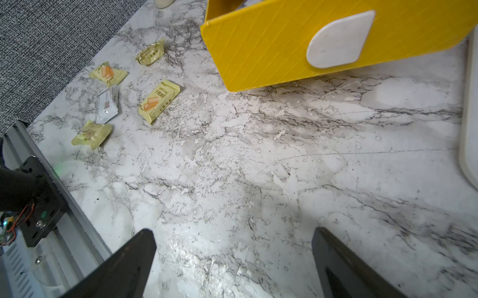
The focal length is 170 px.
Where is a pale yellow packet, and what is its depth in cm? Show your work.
Position in the image: (166, 90)
Edges: (143, 116), (173, 83)
Size in the image = sqrt((173 - 143)^2 + (116 - 83)^2) = 45 px
True size: about 8.1 cm
Depth = focal length * true size / size in the image = 170 * 8.1 / 45 = 30.6 cm
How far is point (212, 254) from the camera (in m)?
0.19
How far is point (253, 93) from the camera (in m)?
0.27
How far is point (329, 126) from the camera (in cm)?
21.3
